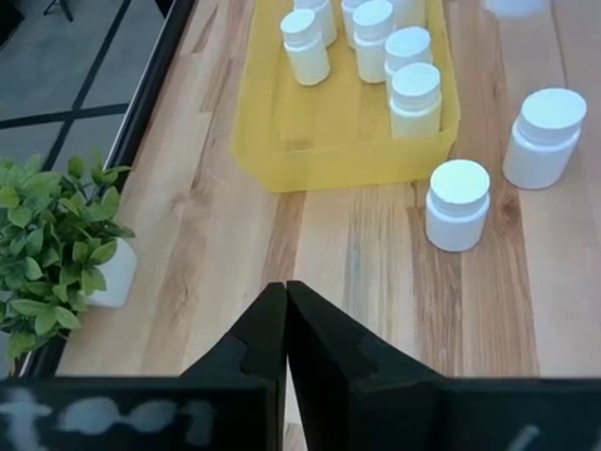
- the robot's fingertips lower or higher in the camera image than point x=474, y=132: lower
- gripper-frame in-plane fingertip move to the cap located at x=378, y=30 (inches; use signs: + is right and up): 4, 4
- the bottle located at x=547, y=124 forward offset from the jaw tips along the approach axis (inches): 7
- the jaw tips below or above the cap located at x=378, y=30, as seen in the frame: below
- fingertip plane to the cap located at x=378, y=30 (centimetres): 31
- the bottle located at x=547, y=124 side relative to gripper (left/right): right
